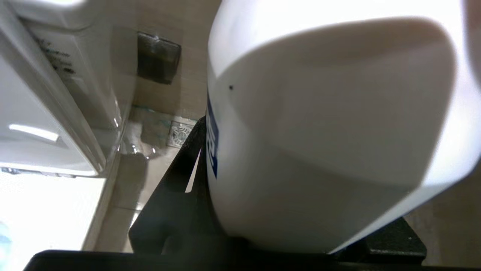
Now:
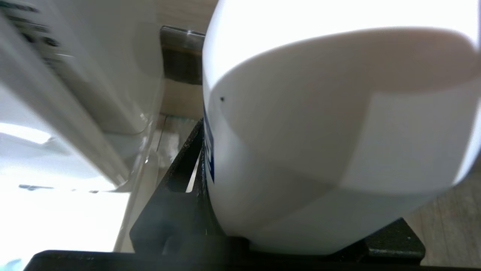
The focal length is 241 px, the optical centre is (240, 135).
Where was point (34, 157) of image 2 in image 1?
[35, 149]
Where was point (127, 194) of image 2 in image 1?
[103, 180]
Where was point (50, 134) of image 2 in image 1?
[58, 134]
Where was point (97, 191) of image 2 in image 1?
[75, 176]
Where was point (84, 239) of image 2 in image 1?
[65, 215]
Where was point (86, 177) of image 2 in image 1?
[73, 165]
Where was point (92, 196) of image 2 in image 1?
[70, 182]
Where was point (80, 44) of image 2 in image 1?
[90, 73]
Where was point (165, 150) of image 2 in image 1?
[128, 138]
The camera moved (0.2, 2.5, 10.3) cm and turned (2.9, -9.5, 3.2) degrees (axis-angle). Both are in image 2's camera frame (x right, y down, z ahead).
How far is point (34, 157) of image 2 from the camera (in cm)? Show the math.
Same point in image 1: (35, 149)
Lens distortion: small
Without the rotation = (35, 149) rotated by (-2.9, 9.5, -3.2) degrees = (96, 168)
Parallax in x = 96 - 34 = 62 px
Pixels from centre = 96 - 240 = -144 px
Depth = (focal length × move right - pixels from centre × move ahead) / parallax = (241 × 0.2 - (-144) × 10.3) / 62 = (48.2 - (-1483.2)) / 62 = 1531.4 / 62 = 24.7 cm
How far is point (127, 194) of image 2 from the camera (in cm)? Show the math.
Same point in image 1: (103, 180)
Lens distortion: small
Without the rotation = (103, 180) rotated by (-2.9, 9.5, -3.2) degrees = (153, 195)
Parallax in x = 153 - 127 = 26 px
Pixels from centre = 153 - 240 = -87 px
Depth = (focal length × move right - pixels from centre × move ahead) / parallax = (241 × 0.2 - (-87) × 10.3) / 26 = (48.2 - (-896.1)) / 26 = 944.3 / 26 = 36.3 cm
